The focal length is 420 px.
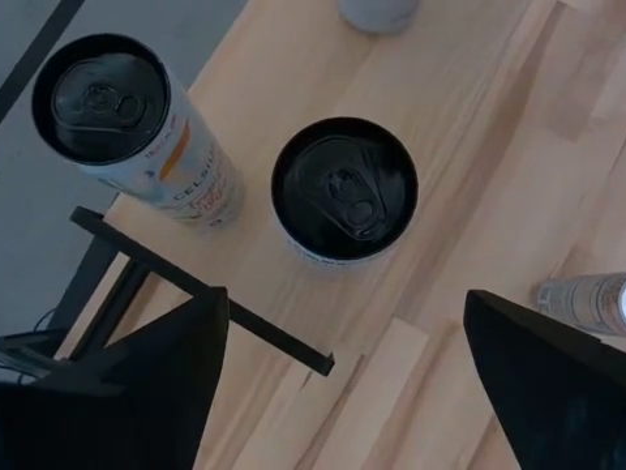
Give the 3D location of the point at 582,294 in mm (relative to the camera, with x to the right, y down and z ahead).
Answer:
(231, 51, 355)

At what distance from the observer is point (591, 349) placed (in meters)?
0.071

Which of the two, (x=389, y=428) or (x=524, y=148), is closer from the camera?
(x=389, y=428)

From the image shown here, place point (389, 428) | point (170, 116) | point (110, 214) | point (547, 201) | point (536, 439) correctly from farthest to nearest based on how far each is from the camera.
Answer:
point (547, 201) > point (389, 428) > point (110, 214) > point (170, 116) > point (536, 439)

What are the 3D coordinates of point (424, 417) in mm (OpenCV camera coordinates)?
(115, 187, 429)

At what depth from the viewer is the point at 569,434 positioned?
0.069 metres

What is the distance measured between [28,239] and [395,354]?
52.09 inches

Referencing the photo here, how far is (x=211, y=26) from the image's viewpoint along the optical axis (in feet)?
4.600

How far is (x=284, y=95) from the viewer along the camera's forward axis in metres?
0.328

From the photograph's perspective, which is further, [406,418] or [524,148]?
[524,148]

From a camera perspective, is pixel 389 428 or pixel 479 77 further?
pixel 389 428

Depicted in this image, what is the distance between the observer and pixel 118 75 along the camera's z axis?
16.7cm

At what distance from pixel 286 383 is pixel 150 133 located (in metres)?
0.337

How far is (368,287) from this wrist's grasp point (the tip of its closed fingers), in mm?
346

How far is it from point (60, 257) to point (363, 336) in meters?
1.205

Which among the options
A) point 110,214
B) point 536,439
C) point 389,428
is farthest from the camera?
point 389,428

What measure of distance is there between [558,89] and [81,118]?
1.644ft

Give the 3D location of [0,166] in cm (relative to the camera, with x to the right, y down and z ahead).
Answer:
(-100.3, -22.0, 136.1)

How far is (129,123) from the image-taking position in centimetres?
16.4

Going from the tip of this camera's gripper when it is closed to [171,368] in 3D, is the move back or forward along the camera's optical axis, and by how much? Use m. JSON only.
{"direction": "back", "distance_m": 0.037}

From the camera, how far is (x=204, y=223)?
28.4 cm

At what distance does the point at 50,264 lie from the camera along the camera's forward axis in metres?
1.310

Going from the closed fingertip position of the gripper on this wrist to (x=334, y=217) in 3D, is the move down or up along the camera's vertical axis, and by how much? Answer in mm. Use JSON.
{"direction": "up", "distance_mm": 27}

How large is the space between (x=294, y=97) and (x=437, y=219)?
219 mm

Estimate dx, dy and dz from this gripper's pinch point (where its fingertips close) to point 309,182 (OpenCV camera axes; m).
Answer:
(-0.013, -0.040, 0.048)

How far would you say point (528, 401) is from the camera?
0.080 metres

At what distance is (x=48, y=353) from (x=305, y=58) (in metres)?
0.393
